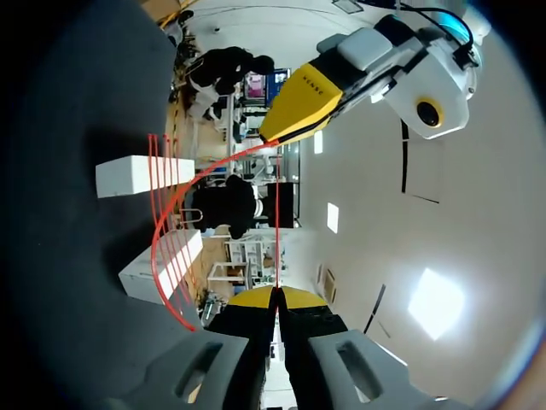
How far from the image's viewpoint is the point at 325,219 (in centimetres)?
447.7

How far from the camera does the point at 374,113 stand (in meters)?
2.051

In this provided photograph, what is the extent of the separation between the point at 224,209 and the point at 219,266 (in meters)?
2.678

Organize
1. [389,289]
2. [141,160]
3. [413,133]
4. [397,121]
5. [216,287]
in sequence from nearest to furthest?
[141,160]
[413,133]
[397,121]
[389,289]
[216,287]

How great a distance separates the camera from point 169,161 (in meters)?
0.327

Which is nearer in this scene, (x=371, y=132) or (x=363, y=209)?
(x=371, y=132)

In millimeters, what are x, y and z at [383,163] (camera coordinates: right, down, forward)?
(1415, -607, 2060)

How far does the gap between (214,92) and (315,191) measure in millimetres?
4163

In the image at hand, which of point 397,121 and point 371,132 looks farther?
point 371,132

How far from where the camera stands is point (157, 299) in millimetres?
262

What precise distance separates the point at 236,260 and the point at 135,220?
482.4 centimetres

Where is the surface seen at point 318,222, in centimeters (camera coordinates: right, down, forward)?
(115.6, 38.1, 499.5)

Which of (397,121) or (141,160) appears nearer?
(141,160)

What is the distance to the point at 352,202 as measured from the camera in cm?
302.8

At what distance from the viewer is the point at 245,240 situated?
16.266ft

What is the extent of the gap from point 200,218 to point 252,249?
3612 mm

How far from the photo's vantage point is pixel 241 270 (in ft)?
15.090

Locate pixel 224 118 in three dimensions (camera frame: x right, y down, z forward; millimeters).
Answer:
(-1161, -1988, 3483)

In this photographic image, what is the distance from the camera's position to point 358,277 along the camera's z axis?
2.727 m

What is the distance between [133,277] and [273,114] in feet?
1.232

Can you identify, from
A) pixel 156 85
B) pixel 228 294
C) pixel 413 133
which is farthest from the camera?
pixel 228 294

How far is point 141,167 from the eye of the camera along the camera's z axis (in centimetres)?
22.8

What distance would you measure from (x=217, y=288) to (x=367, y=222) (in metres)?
3.228
